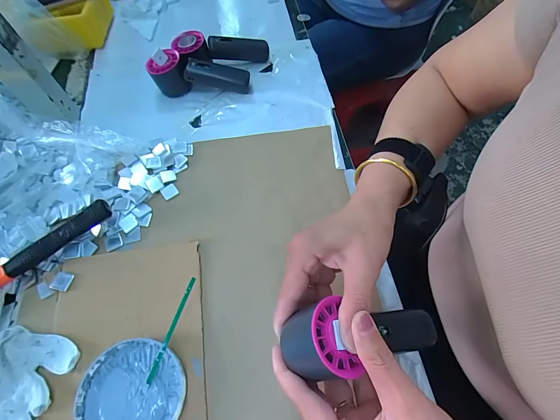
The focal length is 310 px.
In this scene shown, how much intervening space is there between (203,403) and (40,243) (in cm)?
26.6

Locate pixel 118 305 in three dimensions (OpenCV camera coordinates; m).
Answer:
(-0.188, 0.111, 0.360)

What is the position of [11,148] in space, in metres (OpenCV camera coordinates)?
(-0.402, -0.093, 0.464)

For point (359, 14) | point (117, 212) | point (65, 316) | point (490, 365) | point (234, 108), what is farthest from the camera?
point (359, 14)

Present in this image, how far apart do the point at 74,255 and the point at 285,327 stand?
29.1 cm

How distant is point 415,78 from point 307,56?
0.266m

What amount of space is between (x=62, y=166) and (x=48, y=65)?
26.9 centimetres

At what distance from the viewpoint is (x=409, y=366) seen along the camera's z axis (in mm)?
326

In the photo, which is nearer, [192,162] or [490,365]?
[490,365]

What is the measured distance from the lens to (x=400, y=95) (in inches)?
14.25

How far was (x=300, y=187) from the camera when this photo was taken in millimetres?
429

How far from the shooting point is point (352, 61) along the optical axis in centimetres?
81.1

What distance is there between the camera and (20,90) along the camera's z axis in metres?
0.423

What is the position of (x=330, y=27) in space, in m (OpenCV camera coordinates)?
(0.139, -0.498, 0.843)

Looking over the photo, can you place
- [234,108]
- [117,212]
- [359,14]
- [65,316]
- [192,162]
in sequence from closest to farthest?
[65,316] < [117,212] < [192,162] < [234,108] < [359,14]

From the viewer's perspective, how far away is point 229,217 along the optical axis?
40.8 cm

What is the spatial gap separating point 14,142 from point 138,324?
0.349 m

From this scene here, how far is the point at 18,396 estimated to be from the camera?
310mm

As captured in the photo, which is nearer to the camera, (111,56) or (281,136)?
(281,136)

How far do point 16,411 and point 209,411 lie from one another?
0.622 feet

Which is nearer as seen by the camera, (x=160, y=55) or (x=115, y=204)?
(x=115, y=204)

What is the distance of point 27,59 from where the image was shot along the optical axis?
0.402 metres

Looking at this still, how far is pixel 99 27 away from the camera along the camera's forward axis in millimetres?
595
